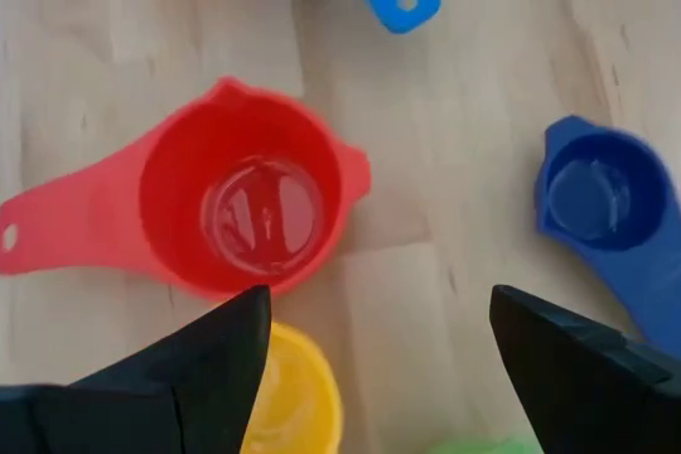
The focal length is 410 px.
**Question:** Moving sideways at a steady speed, the red plastic cup would exit the picture quickest by heading which way, right or left?
**Answer:** Left.

**Question:** Where, left or right, would the red plastic cup be in a left-right mirrored copy of the picture?
**Answer:** Right.

